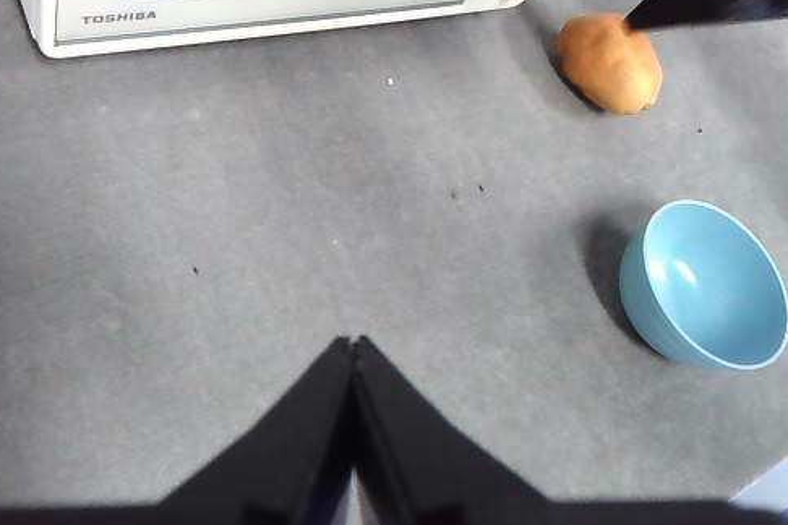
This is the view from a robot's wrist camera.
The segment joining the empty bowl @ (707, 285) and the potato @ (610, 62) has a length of 7.2 inches.
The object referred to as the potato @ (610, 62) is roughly 3.6 inches long.
